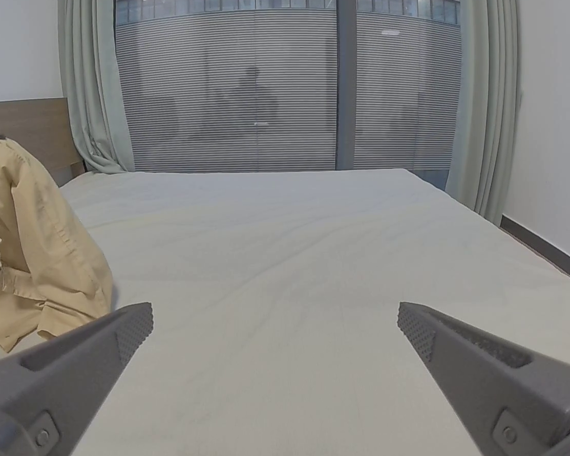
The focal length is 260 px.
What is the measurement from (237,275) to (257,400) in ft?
0.993

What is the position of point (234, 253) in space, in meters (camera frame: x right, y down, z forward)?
(-0.131, 0.067, 0.700)

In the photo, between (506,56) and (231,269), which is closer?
(231,269)

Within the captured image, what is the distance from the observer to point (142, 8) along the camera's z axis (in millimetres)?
1101

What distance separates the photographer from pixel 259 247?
2.369ft

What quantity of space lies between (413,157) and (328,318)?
1.313m

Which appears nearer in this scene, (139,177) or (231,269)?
(231,269)

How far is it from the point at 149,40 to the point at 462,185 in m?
2.021

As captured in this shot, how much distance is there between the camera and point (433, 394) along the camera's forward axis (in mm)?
341

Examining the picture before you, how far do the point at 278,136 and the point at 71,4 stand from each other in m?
1.467

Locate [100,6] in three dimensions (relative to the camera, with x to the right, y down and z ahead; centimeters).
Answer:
(-101.4, -114.0, 93.5)

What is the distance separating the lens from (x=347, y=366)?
0.406m

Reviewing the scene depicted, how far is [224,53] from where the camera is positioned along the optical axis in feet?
4.181

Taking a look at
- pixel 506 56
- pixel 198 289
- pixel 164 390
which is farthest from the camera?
pixel 506 56

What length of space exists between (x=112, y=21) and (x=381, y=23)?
5.010ft

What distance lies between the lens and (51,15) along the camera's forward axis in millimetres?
872

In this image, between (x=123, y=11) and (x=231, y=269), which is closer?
(x=231, y=269)

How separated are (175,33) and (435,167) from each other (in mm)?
1753

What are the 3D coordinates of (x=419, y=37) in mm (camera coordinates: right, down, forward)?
(790, -1045, 1176)

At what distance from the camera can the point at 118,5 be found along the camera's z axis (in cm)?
106.8

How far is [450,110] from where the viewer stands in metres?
1.350

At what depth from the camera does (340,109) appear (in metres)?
1.391

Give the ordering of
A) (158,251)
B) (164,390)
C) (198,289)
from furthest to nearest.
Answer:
1. (158,251)
2. (198,289)
3. (164,390)
